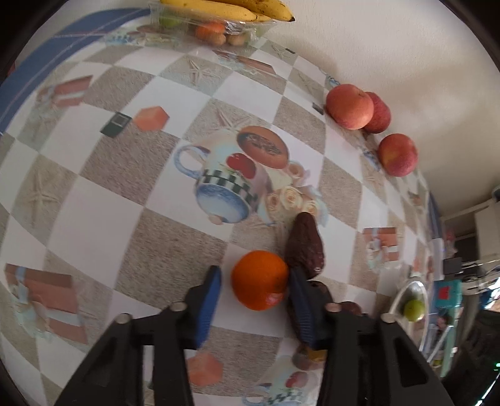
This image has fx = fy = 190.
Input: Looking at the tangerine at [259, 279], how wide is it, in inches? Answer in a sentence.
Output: The span of the tangerine at [259, 279] from edge to edge is 1.4 in.
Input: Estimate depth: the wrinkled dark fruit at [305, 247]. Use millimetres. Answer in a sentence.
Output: The distance between the lens and the wrinkled dark fruit at [305, 247] is 128 mm.
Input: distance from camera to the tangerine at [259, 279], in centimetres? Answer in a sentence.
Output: The tangerine at [259, 279] lies at roughly 10.9 cm from the camera.
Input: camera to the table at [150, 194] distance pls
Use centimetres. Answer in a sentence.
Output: Measured from the camera, the table at [150, 194] is 12.0 cm away.
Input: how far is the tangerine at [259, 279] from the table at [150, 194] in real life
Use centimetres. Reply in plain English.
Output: Straight-line distance, the table at [150, 194] to the tangerine at [259, 279]: 9.4 cm.
